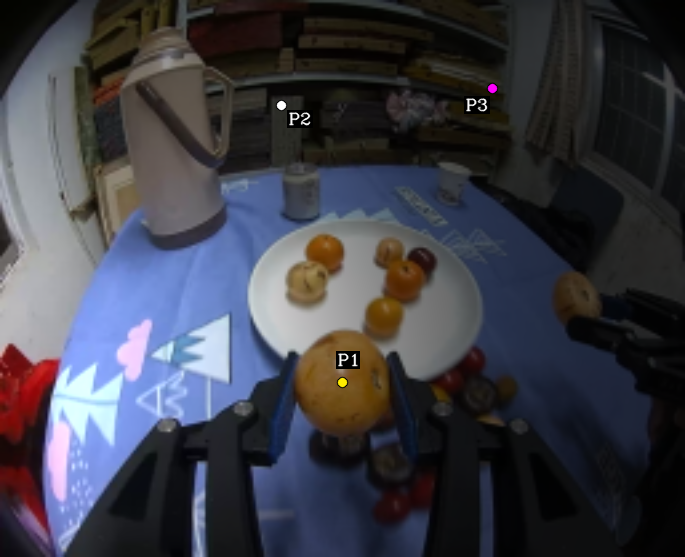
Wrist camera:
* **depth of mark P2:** 105.9 cm
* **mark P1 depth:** 8.9 cm
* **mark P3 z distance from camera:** 104.0 cm
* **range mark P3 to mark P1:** 182.6 cm
